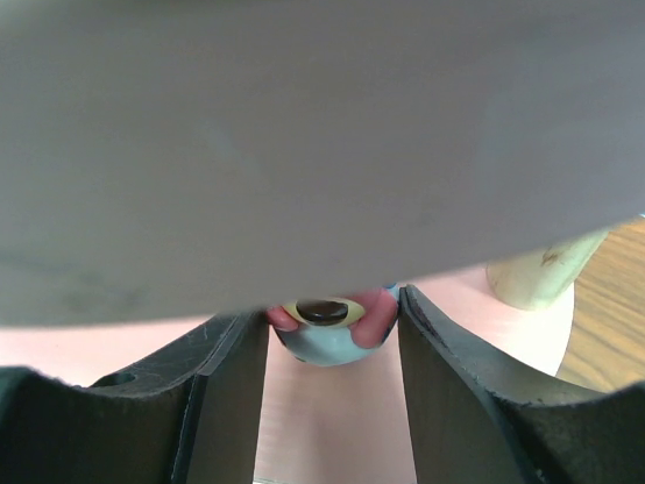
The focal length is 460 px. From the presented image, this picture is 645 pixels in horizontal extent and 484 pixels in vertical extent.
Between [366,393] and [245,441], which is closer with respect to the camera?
[245,441]

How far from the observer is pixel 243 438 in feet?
0.346

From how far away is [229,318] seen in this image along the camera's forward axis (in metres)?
0.115

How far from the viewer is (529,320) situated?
0.557 ft

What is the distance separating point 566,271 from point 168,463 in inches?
5.24

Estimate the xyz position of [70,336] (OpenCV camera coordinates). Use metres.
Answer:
(-0.107, 0.040, 0.197)

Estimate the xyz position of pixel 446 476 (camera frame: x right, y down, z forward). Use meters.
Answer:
(0.023, 0.043, 0.082)

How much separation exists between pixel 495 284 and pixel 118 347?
0.506 ft

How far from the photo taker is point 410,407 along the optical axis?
0.123 meters

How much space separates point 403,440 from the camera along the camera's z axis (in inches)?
6.13

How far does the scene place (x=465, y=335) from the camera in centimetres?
9.8

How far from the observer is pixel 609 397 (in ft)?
0.125

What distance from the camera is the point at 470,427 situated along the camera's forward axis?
0.067m

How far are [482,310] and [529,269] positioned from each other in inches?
1.18

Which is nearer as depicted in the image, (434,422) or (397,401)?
(434,422)

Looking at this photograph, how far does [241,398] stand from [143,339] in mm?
104

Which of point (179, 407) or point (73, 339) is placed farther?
point (73, 339)

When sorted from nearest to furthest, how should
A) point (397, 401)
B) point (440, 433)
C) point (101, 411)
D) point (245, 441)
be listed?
point (101, 411), point (440, 433), point (245, 441), point (397, 401)

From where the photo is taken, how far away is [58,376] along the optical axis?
0.187 metres

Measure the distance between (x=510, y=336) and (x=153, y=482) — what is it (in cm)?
14.1

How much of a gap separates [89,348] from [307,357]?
110 mm

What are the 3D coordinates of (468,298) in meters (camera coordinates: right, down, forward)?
(0.057, 0.022, 0.178)

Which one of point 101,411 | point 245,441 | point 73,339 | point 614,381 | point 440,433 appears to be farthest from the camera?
point 614,381
